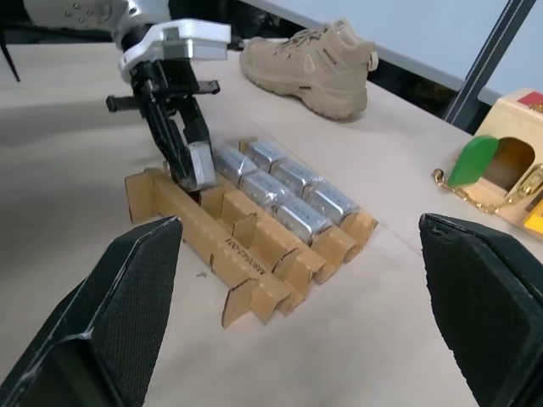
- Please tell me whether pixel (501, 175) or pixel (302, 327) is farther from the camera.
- Pixel (501, 175).
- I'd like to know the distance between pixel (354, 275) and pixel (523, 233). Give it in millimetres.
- 257 mm.
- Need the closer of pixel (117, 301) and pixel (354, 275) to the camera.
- Pixel (117, 301).
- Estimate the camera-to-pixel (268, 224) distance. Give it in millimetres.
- 294 mm.
